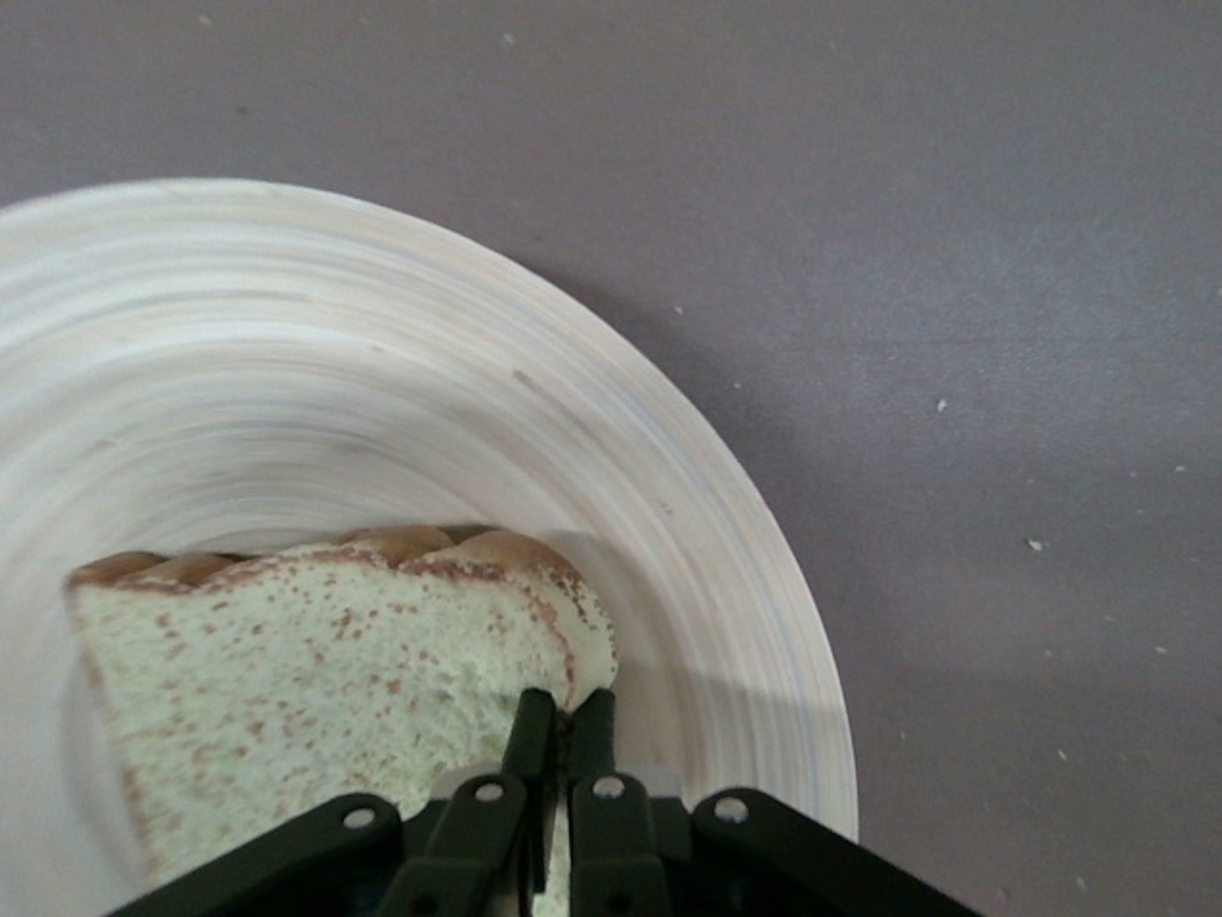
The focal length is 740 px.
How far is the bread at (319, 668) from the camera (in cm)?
17.8
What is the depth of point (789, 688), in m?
0.16
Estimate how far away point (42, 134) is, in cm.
19.5
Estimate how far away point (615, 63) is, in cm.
18.5
